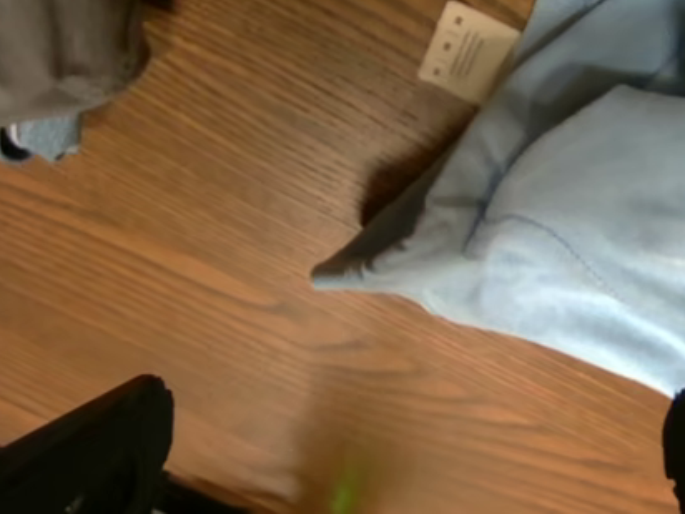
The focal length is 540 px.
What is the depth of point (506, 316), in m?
0.208
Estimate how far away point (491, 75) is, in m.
0.168
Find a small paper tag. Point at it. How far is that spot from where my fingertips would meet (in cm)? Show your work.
Where the fingertips would meet: at (416, 407), depth ≈ 9.5 cm
Small paper tag: at (468, 52), depth ≈ 16.6 cm
Ahead = object depth - fingertip depth = 16.6 - 9.5 = 7.1 cm
Right of the fingertips ≈ 1.5 cm
Down from the fingertips ≈ -8.4 cm
Total distance = √(ahead² + right² + down²) = √(7.1² + 1.5² + (-8.4)²) = 11.1 cm
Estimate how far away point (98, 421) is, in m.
0.075
